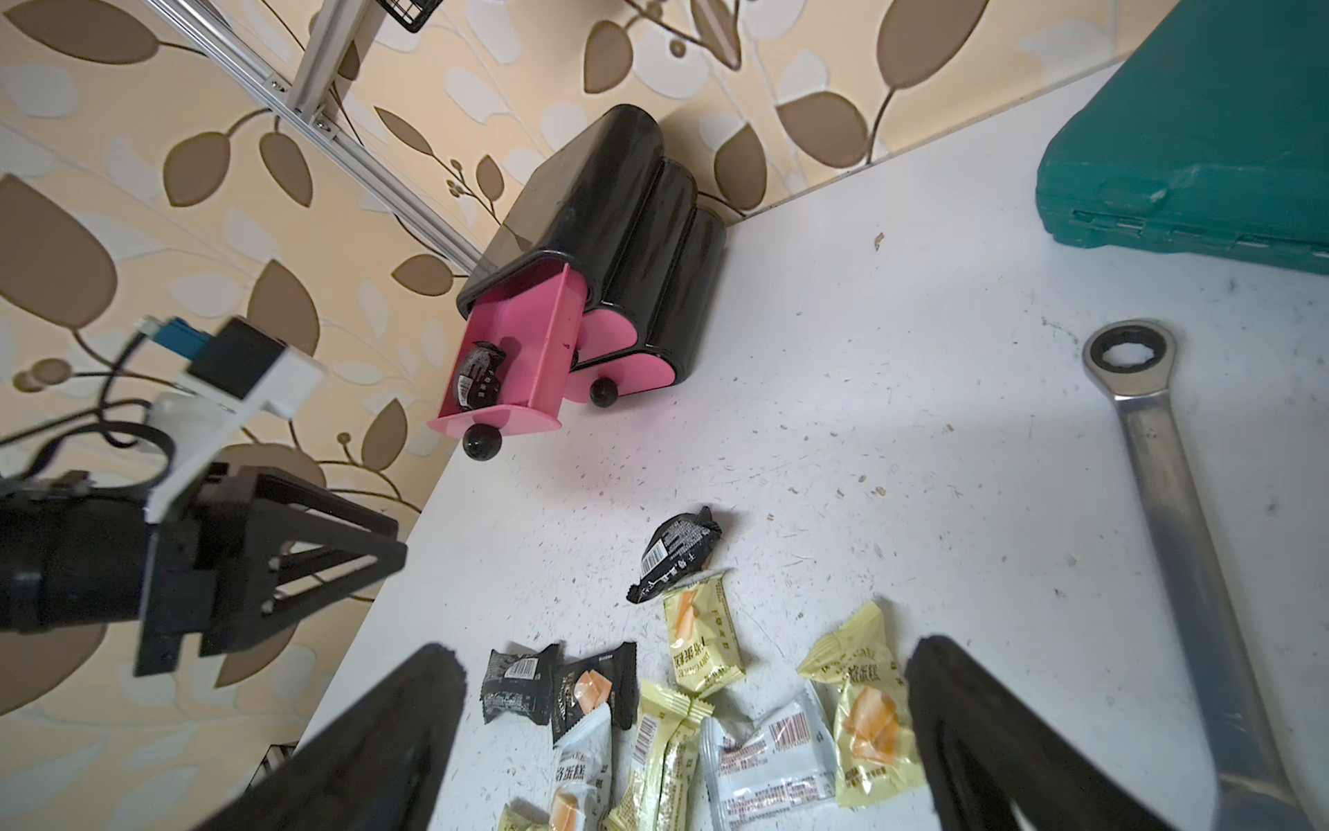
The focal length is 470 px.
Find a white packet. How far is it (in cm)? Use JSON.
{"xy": [583, 766], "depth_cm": 30.0}
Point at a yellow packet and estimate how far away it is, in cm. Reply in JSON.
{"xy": [666, 789], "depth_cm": 26.0}
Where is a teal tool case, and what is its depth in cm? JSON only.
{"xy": [1188, 163], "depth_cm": 22.1}
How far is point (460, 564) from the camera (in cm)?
57.1
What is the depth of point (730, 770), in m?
0.250
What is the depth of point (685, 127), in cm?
53.1
